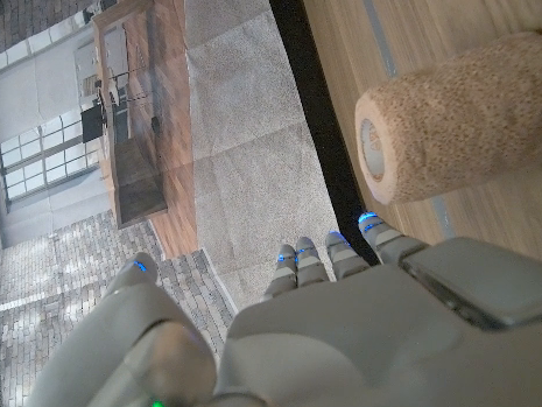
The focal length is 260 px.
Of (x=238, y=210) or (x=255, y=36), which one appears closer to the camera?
(x=238, y=210)

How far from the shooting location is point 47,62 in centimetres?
62.2

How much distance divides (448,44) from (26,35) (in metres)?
0.953

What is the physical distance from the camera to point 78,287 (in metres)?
0.513

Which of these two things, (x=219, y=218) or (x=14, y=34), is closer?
(x=219, y=218)

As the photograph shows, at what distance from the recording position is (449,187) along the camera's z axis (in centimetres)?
14.4

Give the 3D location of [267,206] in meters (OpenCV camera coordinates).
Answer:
(-0.009, 0.007, 0.490)

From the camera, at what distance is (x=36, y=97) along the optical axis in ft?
1.997

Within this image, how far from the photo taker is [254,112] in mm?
524

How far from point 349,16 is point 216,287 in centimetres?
43.4

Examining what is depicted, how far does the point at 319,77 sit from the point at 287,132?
128mm

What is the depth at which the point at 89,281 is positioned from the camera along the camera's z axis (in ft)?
1.678

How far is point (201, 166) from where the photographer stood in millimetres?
521

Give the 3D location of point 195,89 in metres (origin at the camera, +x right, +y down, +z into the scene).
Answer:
(-0.165, -0.224, 0.550)

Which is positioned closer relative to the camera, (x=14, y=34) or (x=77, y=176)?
(x=77, y=176)

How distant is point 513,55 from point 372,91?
5.4 centimetres

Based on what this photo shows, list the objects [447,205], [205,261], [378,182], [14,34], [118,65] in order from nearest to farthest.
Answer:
[378,182], [447,205], [205,261], [118,65], [14,34]

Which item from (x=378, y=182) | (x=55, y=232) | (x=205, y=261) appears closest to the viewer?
(x=378, y=182)

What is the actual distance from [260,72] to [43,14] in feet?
2.084

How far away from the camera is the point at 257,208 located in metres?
0.492

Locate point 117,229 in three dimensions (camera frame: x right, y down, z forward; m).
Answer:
(-0.334, 0.051, 0.522)

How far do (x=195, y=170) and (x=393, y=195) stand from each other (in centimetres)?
44.0

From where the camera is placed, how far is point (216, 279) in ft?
1.571
